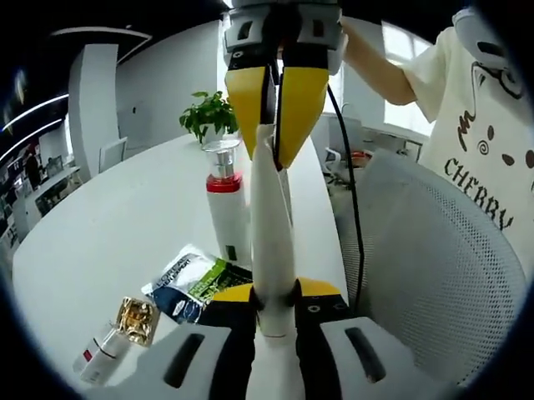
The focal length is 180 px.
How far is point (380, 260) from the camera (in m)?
0.21
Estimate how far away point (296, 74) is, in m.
0.06
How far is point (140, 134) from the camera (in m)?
2.40
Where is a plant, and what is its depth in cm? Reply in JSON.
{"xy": [214, 112], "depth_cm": 85.3}
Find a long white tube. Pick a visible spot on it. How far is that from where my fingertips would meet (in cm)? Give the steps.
Where the fingertips would meet: pixel (267, 266), depth ≈ 12.4 cm
Long white tube: pixel (273, 260), depth ≈ 7.5 cm
Forward = object depth - fingertip depth = 7.5 - 12.4 = -4.9 cm
Right of the fingertips ≈ 0.3 cm
Down from the fingertips ≈ -2.3 cm
Distance = √(forward² + right² + down²) = √((-4.9)² + 0.3² + (-2.3)²) = 5.4 cm
